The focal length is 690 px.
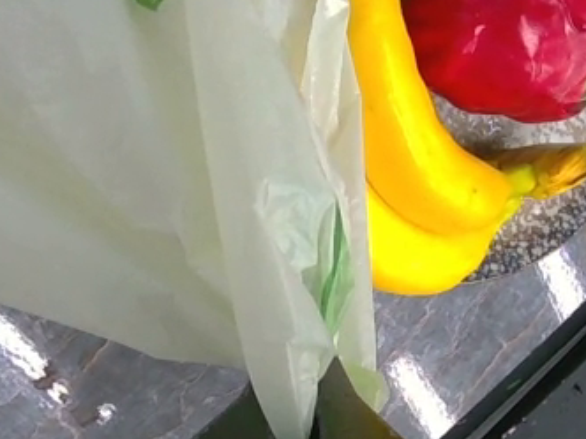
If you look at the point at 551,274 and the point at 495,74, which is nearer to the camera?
the point at 495,74

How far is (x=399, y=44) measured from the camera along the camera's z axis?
25.4 cm

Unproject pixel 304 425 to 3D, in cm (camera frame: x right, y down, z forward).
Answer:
(0.2, 2.9, 9.7)

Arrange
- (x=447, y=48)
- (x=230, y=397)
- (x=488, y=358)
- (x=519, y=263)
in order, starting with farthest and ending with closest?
1. (x=488, y=358)
2. (x=519, y=263)
3. (x=230, y=397)
4. (x=447, y=48)

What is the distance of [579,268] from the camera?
42.4cm

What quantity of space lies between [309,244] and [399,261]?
18.8cm

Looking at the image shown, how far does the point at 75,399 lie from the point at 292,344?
23.3cm

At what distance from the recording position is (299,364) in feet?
0.340

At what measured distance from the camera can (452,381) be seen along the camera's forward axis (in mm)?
398

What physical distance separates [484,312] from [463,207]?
13.6 cm

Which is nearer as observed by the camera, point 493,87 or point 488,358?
point 493,87

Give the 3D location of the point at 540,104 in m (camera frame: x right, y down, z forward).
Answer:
(0.100, -0.046, 0.280)

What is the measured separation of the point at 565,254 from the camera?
1.368 ft

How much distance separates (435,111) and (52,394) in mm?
202

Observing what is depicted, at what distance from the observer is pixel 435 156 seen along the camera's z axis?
268 millimetres

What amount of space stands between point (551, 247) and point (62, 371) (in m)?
0.261

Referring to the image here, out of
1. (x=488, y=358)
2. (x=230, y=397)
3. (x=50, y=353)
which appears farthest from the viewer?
(x=488, y=358)

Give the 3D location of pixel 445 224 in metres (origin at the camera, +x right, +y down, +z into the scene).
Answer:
(0.063, 0.002, 0.287)

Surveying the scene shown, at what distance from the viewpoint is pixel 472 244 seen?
1.010ft

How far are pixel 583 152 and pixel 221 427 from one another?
0.897 feet

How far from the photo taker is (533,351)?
1.385ft

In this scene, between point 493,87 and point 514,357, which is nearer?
point 493,87

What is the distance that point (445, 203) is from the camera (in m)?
0.277
